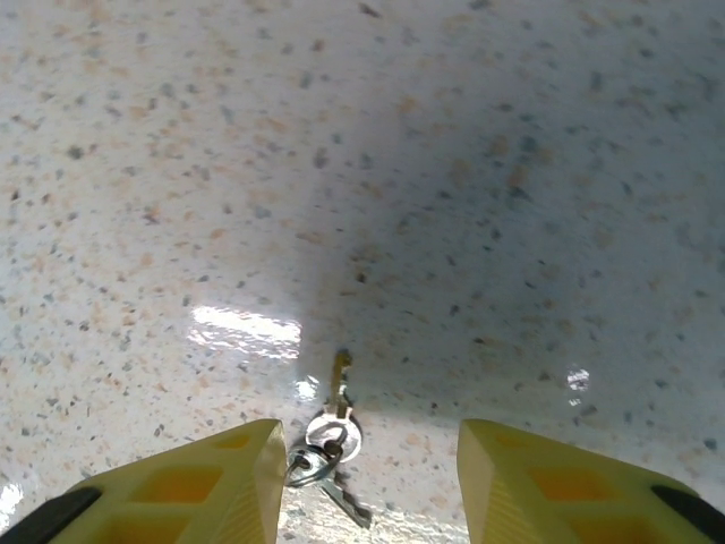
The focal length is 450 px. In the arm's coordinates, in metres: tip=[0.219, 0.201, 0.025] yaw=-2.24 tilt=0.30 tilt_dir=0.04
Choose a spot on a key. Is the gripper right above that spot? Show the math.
Key: at (338, 392)
Spot straight below the gripper: (383, 403)
Offset right in the picture ≈ -0.011 m
Offset up in the picture ≈ 0.001 m
Picture right, in the arm's axes = (cos(yaw), sin(yaw)) = (cos(-2.24), sin(-2.24)) = (-0.620, -0.784)
Picture up, in the arm's axes = (-sin(yaw), cos(yaw)) = (0.784, -0.620)
Move = offset right × picture right + offset up × picture up = -0.011 × (-0.620, -0.784) + 0.001 × (0.784, -0.620) = (0.008, 0.008) m
New position = tip + move = (0.219, 0.201) + (0.008, 0.008) = (0.227, 0.209) m
Length of the move = √(0.008² + 0.008²) = 0.011 m
Lined up (within 0.02 m)? 0.011 < 0.02, so yes
